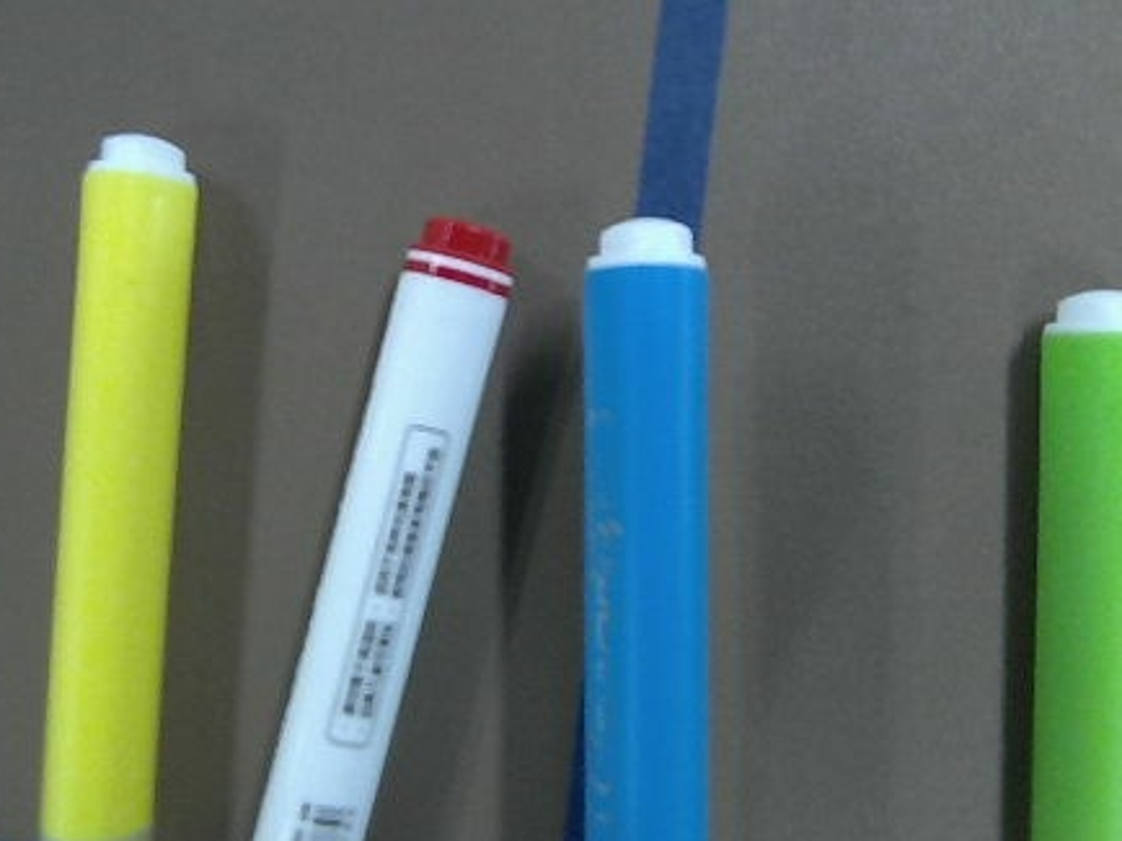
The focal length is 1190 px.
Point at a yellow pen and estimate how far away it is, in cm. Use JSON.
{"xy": [138, 229], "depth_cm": 16.7}
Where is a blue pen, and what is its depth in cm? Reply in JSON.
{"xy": [650, 283], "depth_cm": 13.8}
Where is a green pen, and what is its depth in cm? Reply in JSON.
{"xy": [1102, 348], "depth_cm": 16.2}
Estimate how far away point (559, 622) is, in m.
0.17
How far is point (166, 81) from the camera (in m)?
0.18
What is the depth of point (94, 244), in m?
0.17
